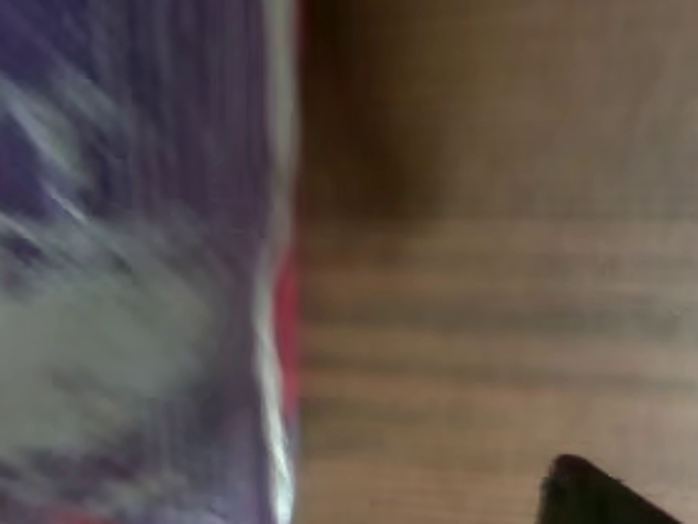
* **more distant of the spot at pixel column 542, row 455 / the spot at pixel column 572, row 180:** The spot at pixel column 542, row 455.
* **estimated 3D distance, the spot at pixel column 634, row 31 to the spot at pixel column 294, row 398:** 8.3 cm.
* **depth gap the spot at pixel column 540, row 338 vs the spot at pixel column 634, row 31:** 2.3 cm.
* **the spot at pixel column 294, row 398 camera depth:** 15.2 cm.
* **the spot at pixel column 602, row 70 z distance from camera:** 12.1 cm.
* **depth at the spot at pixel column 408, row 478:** 15.7 cm.
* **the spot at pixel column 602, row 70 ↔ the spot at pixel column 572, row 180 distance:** 1.7 cm.
